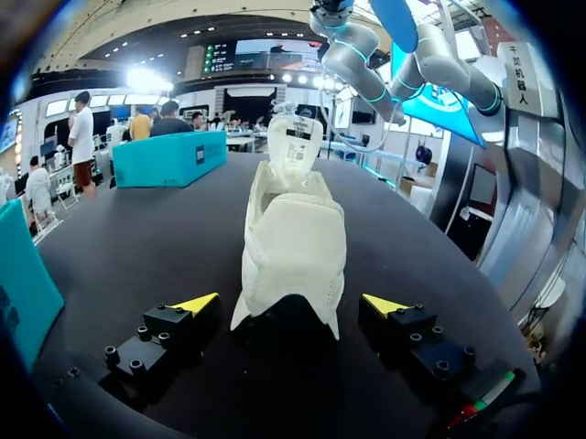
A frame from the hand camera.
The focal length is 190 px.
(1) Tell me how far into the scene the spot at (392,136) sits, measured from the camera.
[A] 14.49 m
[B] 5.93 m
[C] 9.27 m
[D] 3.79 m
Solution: [D] 3.79 m
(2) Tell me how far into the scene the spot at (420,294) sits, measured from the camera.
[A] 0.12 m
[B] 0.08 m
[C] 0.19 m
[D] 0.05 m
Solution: [C] 0.19 m
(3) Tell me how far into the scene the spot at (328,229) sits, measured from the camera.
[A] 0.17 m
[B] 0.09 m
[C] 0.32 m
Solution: [B] 0.09 m
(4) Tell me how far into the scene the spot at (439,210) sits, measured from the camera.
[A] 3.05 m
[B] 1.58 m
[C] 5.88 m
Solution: [B] 1.58 m
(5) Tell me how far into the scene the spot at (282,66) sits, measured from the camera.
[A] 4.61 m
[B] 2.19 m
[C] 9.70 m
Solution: [A] 4.61 m
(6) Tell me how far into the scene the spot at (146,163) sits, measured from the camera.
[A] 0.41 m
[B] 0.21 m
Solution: [A] 0.41 m
